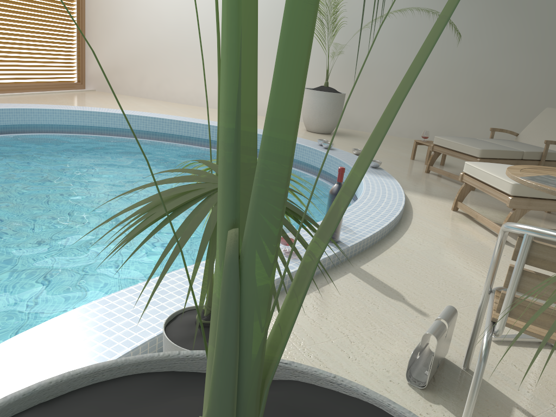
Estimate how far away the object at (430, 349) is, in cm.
179.4
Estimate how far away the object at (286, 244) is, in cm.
255.8
